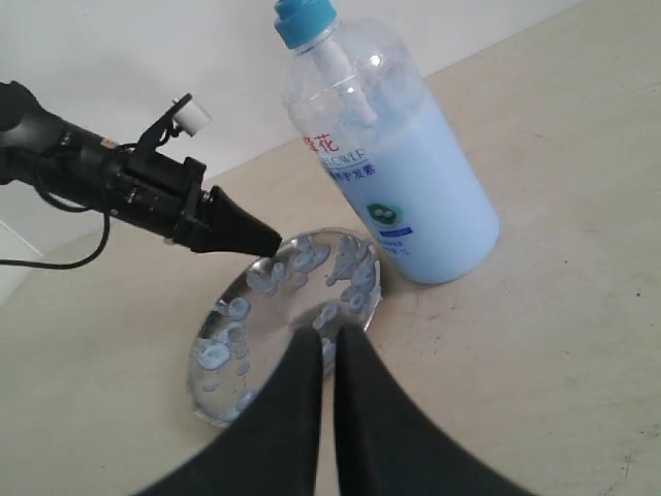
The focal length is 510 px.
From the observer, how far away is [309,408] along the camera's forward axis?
3.19 inches

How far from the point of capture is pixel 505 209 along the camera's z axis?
1.305ft

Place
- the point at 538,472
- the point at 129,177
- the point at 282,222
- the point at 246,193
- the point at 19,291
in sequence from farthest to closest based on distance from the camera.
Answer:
the point at 19,291, the point at 246,193, the point at 282,222, the point at 129,177, the point at 538,472

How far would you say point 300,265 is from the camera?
498 millimetres

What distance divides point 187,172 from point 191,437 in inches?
8.38

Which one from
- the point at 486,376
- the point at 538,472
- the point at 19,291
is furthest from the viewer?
the point at 19,291

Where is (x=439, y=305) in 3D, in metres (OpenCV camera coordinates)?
(0.079, 0.056, 0.364)

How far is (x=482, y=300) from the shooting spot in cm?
34.6

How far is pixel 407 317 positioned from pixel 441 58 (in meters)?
0.39

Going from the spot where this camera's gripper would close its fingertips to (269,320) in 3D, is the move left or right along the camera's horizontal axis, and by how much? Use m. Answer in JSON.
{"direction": "left", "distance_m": 0.054}

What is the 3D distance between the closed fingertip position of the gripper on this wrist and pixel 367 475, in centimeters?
5.8

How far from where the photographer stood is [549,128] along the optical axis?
43.8cm

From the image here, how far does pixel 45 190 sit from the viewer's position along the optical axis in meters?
0.38

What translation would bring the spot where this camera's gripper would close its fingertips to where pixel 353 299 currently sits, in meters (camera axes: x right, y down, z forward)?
(0.021, 0.027, 0.295)

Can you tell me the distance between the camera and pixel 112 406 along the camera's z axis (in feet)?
1.69

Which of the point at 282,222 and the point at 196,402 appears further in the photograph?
the point at 282,222

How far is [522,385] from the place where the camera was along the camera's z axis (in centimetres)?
28.6

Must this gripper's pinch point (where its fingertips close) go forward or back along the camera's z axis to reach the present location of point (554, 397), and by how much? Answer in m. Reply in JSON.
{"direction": "forward", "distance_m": 0.152}

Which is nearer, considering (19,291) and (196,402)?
(196,402)

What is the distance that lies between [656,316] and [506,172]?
185mm

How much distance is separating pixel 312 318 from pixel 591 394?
8.88 inches

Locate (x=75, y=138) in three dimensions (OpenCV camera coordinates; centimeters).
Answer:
(-18.5, -6.4, 37.6)

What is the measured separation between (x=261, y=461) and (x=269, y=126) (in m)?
0.71

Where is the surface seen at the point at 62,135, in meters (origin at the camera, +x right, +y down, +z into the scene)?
(-0.193, -0.066, 0.373)

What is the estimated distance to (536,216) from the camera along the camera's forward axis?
0.37m

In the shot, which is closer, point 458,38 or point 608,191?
point 608,191

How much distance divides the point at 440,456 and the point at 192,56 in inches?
27.84
